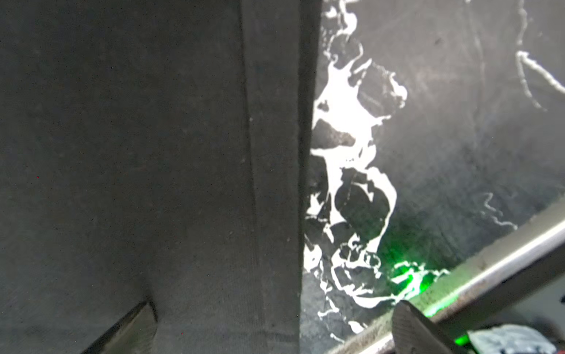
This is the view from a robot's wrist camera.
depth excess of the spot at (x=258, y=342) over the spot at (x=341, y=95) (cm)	3.7
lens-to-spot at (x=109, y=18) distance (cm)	6.9
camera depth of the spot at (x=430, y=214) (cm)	10.6
